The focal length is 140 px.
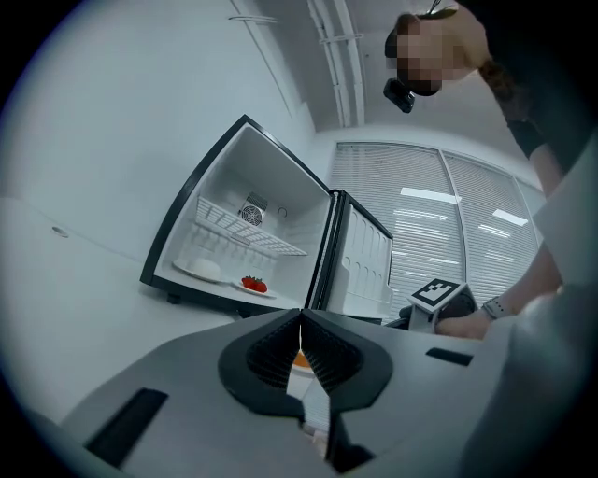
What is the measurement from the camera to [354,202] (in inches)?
20.13

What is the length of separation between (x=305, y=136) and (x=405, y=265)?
4.843 feet

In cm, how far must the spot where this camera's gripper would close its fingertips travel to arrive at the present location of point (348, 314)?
32.9

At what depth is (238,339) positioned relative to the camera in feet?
0.20

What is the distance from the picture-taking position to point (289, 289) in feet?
1.52

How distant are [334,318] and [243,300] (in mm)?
265

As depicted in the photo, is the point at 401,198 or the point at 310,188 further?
the point at 401,198

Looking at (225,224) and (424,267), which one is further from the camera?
(424,267)

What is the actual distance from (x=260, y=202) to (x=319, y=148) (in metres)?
1.21

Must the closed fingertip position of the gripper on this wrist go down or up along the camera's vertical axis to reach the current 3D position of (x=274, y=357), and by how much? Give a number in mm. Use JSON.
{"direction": "down", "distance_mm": 19}

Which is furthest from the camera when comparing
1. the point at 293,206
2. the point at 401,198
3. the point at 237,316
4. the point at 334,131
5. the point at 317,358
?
the point at 334,131

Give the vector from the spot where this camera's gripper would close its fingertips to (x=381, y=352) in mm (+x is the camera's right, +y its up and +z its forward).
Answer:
(29, 3, -62)

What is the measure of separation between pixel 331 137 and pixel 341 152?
0.27 meters

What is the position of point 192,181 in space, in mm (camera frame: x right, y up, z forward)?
(-211, 117, 231)

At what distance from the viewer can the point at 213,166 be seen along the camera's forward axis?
0.844ft

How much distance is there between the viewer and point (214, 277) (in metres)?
0.30

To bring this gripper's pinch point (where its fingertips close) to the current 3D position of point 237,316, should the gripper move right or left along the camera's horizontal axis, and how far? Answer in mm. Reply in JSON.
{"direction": "left", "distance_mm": 144}

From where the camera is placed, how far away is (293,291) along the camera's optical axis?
0.45 m

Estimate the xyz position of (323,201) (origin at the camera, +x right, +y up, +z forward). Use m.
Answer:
(0.094, 0.148, 0.522)

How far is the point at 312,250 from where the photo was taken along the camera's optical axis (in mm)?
465

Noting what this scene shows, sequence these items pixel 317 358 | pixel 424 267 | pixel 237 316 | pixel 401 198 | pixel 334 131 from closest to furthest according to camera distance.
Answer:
pixel 317 358, pixel 237 316, pixel 424 267, pixel 401 198, pixel 334 131

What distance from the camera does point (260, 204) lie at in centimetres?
55.5

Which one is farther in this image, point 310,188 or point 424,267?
point 424,267

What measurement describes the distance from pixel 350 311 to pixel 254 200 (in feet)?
1.71

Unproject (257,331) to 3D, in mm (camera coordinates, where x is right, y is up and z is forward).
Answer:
(-24, -52, 70)

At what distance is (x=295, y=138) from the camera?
44.05 inches

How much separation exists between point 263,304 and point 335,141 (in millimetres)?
1656
